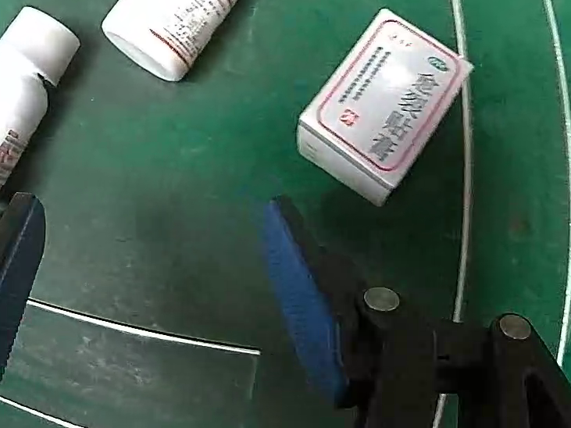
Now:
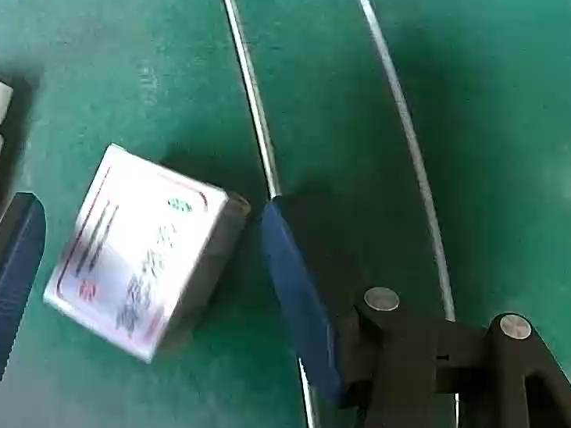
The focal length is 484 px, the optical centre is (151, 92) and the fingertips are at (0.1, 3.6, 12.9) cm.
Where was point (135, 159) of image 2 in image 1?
[404, 22]
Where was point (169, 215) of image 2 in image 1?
[429, 69]
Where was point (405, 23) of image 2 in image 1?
[569, 11]
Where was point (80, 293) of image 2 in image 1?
[341, 119]
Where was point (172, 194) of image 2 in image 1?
[433, 53]
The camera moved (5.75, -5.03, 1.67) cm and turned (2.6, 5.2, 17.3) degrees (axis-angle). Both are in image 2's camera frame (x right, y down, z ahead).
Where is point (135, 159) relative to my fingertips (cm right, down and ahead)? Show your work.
Same point in image 1: (404, 22)
Lens distortion: too large to triangulate
Estimated depth: about 11.6 cm
Right of the camera = (x - centre x) * depth / focal length = (135 - 151) * 11.6 / 484 = -0.4 cm
Down from the camera = (y - centre y) * depth / focal length = (159 - 92) * 11.6 / 484 = 1.6 cm
From the fingertips = (right, down, depth) - fingertips = (-0.4, 1.6, 11.6) - (0.1, 3.6, 12.9) = (-0.5, -2.0, -1.3) cm
Between the fingers? no
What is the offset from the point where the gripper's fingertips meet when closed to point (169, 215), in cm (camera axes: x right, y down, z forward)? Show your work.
Same point in image 1: (429, 69)
Lens distortion: too large to triangulate
Estimated depth: about 10.9 cm
Right of the camera = (x - centre x) * depth / focal length = (169 - 151) * 10.9 / 484 = 0.4 cm
Down from the camera = (y - centre y) * depth / focal length = (215 - 92) * 10.9 / 484 = 2.8 cm
From the fingertips = (right, down, depth) - fingertips = (0.4, 2.8, 10.9) - (0.1, 3.6, 12.9) = (0.3, -0.8, -2.0) cm
Between the fingers? maybe
